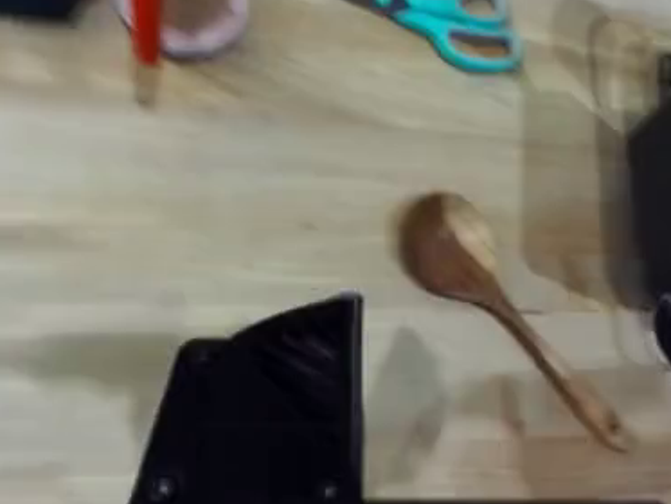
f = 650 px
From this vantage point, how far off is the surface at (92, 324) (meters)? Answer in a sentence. From the lens, the surface at (92, 324) is about 0.390 m away.
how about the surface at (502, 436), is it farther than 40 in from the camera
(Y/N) N.
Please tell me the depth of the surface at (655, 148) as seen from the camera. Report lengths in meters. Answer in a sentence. Looking through the camera, the surface at (655, 148) is about 0.468 m away.
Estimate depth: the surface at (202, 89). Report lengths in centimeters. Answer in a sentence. The surface at (202, 89) is at a depth of 45.0 cm.
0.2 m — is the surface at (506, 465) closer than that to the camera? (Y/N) N.
